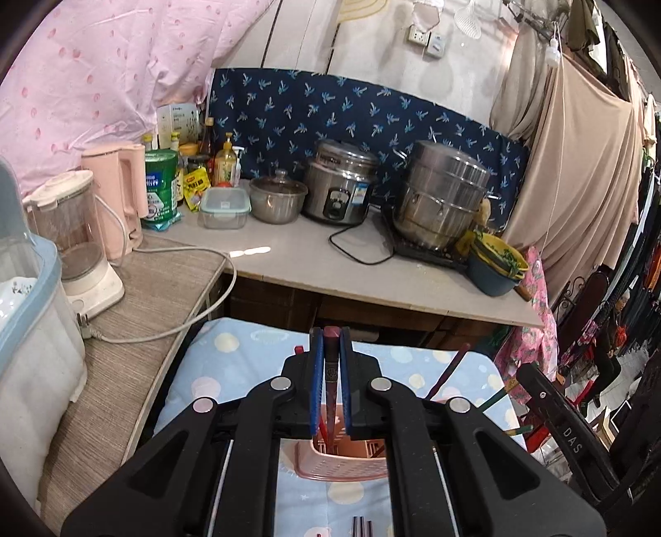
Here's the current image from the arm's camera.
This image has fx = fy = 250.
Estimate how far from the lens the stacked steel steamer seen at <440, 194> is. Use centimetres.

about 67.5 centimetres

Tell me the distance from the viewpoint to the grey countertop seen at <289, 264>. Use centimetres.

about 61.3 centimetres

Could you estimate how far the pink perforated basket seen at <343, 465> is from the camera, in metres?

about 0.208 metres

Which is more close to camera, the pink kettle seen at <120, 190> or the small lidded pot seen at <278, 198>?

the pink kettle

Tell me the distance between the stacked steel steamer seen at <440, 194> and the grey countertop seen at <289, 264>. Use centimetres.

about 47.3 centimetres

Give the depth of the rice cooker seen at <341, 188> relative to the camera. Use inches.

about 29.8 inches

